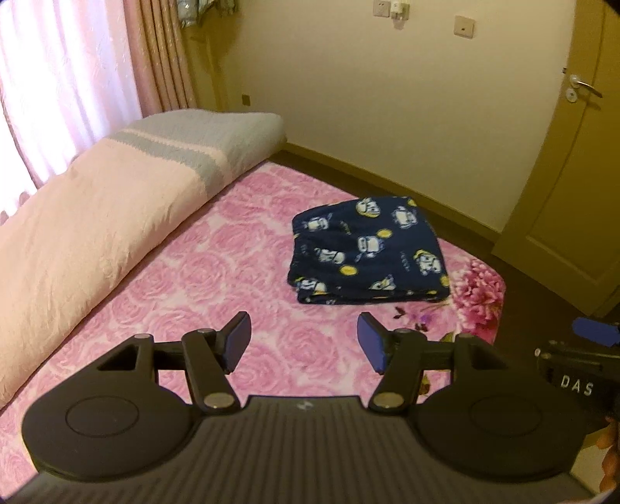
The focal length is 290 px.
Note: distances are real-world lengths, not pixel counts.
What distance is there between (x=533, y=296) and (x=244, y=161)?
1501mm

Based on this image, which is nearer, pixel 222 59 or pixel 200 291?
pixel 200 291

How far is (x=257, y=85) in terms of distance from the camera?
5.427ft

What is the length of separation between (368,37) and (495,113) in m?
0.697

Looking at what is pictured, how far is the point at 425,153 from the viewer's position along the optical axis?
135.3 cm

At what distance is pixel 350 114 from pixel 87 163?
4.329ft

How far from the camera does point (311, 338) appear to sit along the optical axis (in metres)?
0.521

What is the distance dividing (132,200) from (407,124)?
4.210ft

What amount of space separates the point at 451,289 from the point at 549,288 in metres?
1.192

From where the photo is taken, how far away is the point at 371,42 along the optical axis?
111.0 centimetres

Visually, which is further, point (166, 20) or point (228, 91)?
point (228, 91)

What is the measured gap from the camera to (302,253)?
56.5cm

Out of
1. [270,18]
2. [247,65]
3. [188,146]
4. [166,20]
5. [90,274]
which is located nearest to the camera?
[90,274]

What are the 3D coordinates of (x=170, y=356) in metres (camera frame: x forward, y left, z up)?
(0.087, 0.045, -0.036)

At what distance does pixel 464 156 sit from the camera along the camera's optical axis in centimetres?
122.2

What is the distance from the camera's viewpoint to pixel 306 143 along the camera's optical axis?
1784 millimetres

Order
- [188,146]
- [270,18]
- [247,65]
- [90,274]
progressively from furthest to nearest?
1. [247,65]
2. [270,18]
3. [188,146]
4. [90,274]

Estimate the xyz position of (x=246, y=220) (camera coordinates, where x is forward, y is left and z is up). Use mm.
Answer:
(741, 146, 75)

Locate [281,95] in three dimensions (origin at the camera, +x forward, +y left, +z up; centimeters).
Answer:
(162.1, 13.2, 96.2)

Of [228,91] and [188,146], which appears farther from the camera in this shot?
[228,91]

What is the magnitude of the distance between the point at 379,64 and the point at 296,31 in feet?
1.678

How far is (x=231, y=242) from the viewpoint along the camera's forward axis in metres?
0.693

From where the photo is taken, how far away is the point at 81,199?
0.681 meters
